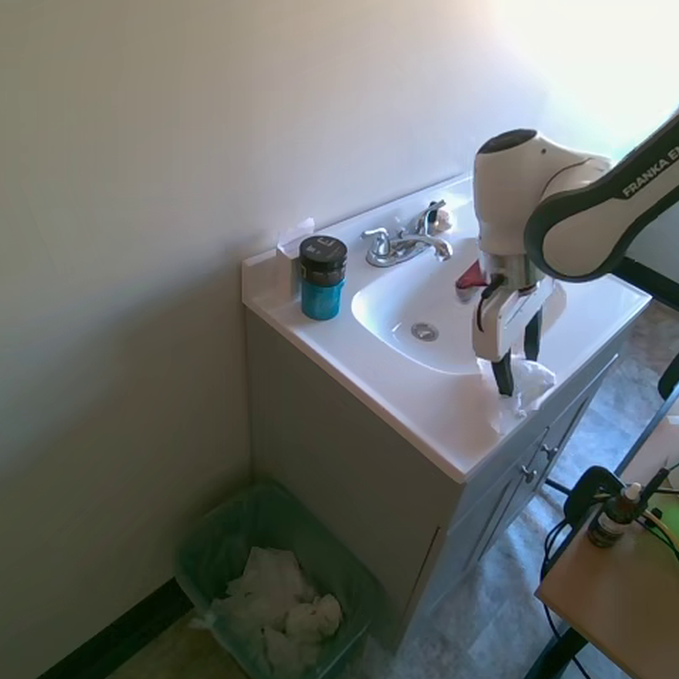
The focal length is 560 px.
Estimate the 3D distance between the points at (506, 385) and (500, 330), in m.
0.121
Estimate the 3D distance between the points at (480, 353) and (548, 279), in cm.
17.3
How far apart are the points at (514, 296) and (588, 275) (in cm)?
14.6
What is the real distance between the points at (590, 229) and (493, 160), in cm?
14.9
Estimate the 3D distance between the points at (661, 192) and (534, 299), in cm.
26.9
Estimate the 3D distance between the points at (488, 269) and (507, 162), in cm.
13.7
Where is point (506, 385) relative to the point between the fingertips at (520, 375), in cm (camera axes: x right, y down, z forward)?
-3.1, 1.1, -4.5
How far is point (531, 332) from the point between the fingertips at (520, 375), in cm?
6.5
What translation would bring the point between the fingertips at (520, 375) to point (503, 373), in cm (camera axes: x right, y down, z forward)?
-3.8, -0.6, -6.0
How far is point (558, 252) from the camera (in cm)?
56.1
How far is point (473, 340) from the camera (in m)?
0.709
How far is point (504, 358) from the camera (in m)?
0.746
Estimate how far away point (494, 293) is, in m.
0.696
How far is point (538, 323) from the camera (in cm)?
82.1
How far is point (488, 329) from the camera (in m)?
0.687
